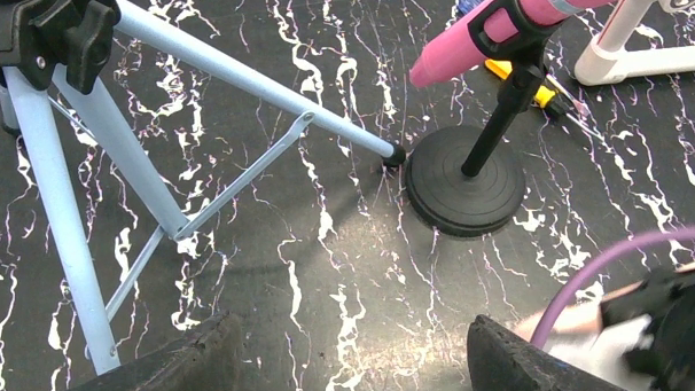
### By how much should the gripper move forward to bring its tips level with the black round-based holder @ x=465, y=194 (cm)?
Approximately 25.1 centimetres.

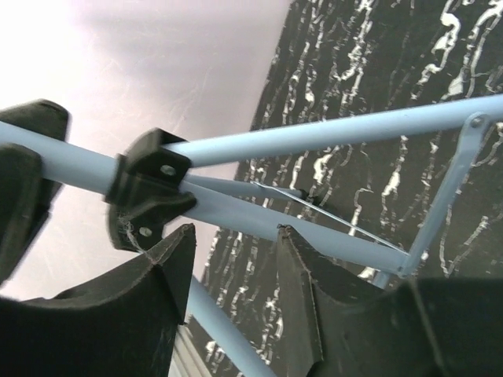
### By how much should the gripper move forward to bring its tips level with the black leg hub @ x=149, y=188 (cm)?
Approximately 2.1 centimetres.

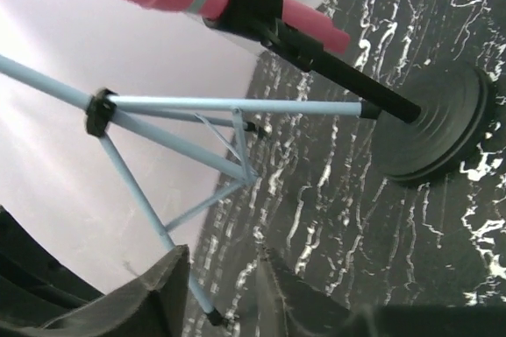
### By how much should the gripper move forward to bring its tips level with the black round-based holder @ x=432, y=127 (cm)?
Approximately 16.0 centimetres.

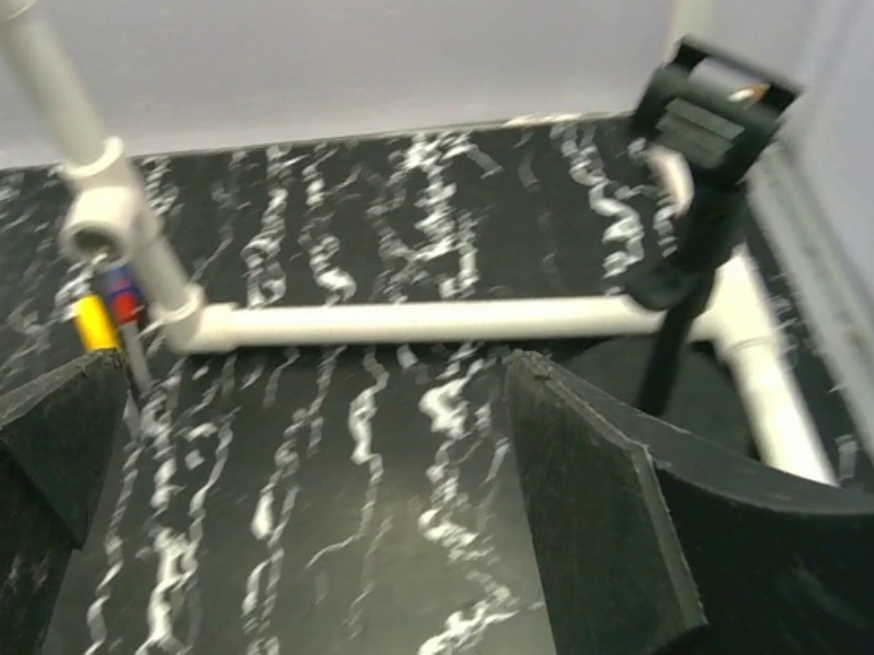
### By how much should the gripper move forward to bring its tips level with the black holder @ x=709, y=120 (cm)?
Approximately 11.4 centimetres.

